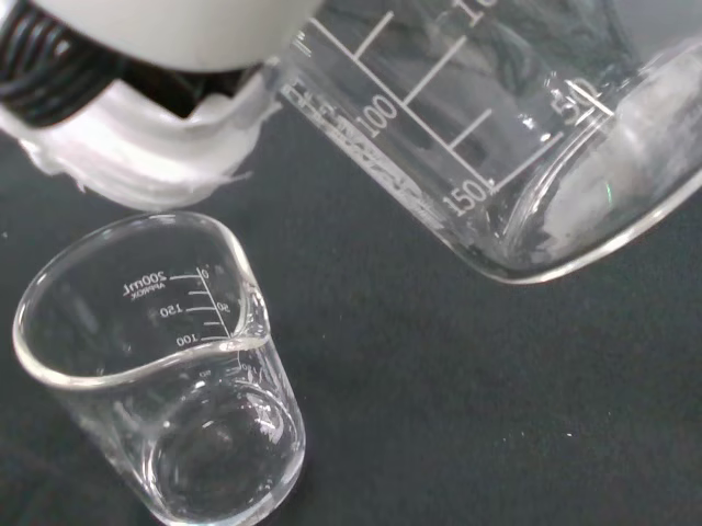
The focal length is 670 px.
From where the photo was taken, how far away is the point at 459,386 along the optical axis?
27.2 cm

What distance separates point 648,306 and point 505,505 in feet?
0.366

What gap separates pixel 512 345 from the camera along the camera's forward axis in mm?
282

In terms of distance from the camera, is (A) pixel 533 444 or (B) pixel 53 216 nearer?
(A) pixel 533 444

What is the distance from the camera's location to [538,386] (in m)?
0.267

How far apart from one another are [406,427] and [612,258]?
0.418 feet

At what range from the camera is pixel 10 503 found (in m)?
0.262

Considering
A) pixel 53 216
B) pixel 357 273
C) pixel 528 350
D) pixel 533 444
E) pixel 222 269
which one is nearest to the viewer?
pixel 222 269

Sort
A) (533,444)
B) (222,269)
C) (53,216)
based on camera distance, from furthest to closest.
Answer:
(53,216)
(533,444)
(222,269)

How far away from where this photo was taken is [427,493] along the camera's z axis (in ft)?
0.792

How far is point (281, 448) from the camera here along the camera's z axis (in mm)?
257

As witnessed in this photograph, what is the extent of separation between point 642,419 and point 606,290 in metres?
0.065

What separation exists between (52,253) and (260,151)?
0.132 m

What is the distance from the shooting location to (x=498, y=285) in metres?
0.307

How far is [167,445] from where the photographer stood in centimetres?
26.0

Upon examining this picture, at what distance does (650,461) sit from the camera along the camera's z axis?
0.238 meters

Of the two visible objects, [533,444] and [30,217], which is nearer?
[533,444]

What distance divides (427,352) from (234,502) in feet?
0.323

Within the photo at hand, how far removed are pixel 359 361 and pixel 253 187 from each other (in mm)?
145

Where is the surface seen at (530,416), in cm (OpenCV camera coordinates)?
(6.7, 5.9, 25.7)

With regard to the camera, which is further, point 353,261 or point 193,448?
point 353,261

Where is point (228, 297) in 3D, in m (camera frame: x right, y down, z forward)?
(-0.044, 0.012, 0.236)

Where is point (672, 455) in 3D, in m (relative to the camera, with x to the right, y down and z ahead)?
(0.113, 0.068, 0.239)
